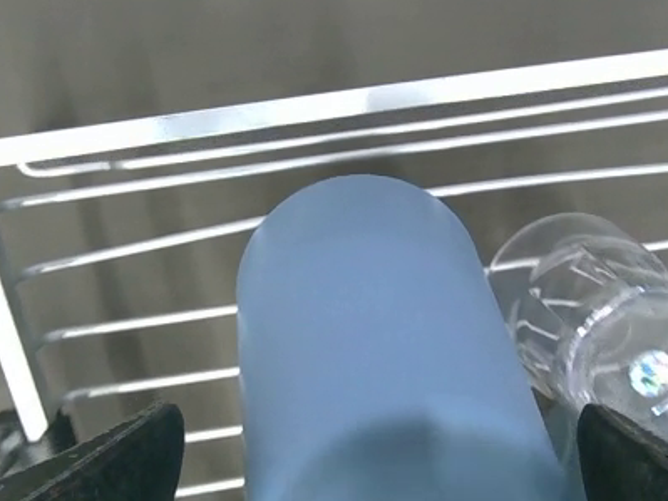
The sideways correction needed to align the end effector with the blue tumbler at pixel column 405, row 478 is 5 millimeters right.
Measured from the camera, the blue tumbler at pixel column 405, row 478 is 112 millimeters away.
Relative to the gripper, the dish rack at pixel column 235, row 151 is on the left.
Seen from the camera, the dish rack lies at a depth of 257 millimeters.
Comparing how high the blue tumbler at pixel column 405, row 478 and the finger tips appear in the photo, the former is lower.
